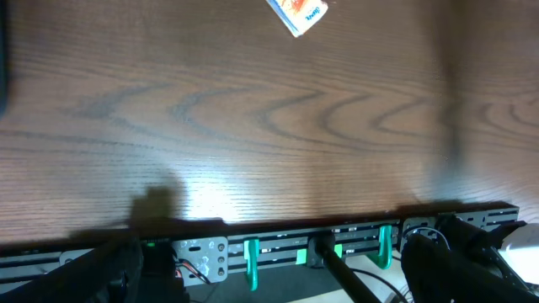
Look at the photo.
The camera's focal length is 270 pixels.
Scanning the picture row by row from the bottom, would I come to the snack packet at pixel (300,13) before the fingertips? no
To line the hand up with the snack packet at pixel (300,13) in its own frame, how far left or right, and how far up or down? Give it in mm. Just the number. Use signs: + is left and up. -39, 79
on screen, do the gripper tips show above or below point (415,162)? below
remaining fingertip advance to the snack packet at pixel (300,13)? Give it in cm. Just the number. 35.3
